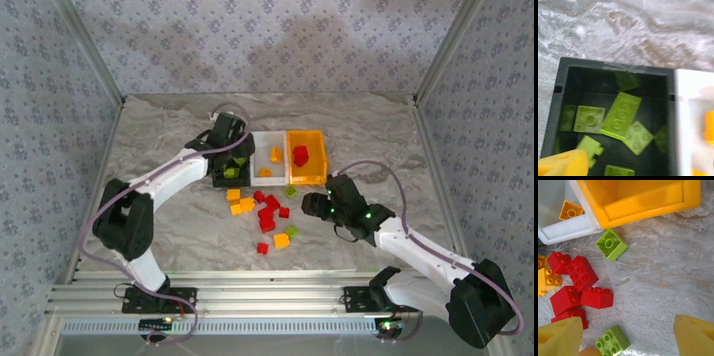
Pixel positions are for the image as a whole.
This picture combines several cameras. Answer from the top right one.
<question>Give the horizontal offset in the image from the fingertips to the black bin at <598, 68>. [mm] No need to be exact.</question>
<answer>Left by 54 millimetres.</answer>
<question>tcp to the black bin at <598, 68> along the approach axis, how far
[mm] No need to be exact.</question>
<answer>89 millimetres.</answer>
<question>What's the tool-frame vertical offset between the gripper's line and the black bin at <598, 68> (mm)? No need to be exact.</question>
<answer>Up by 30 millimetres.</answer>
